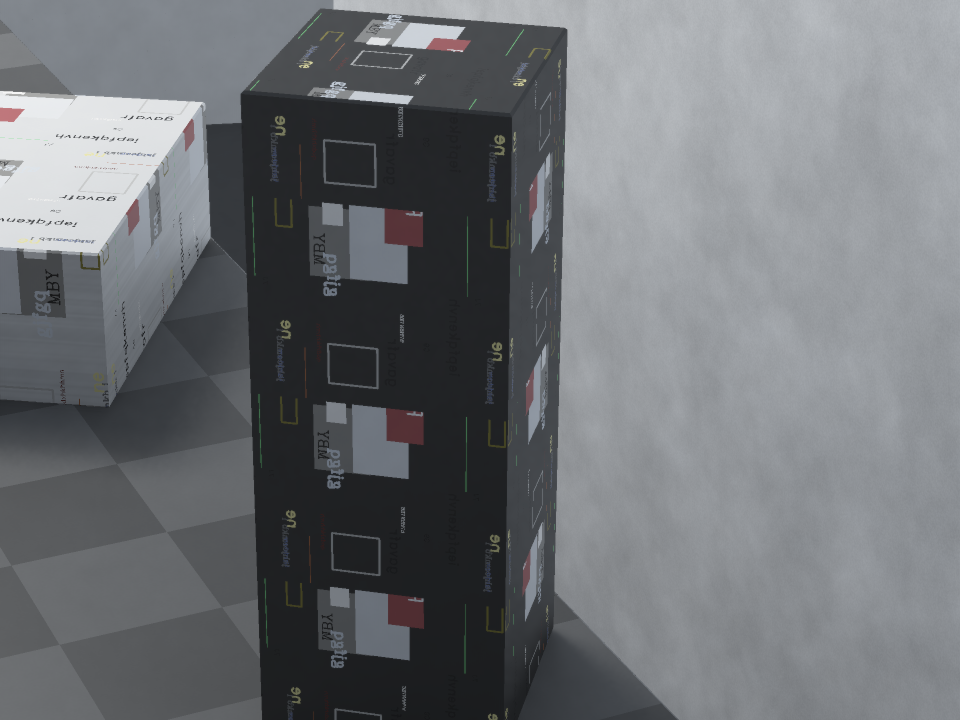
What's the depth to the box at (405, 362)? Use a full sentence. The distance from the camera to the box at (405, 362) is 68.7 cm.
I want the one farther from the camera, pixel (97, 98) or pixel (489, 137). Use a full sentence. Of pixel (97, 98) and pixel (489, 137), the one with the larger depth is pixel (97, 98).
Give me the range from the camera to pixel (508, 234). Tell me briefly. The image puts pixel (508, 234) at a depth of 66.4 cm.
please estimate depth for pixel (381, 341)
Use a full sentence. The distance from the camera to pixel (381, 341) comes out to 68.6 cm.
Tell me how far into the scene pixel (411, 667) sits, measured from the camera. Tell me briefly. The distance from the camera to pixel (411, 667) is 72.9 cm.
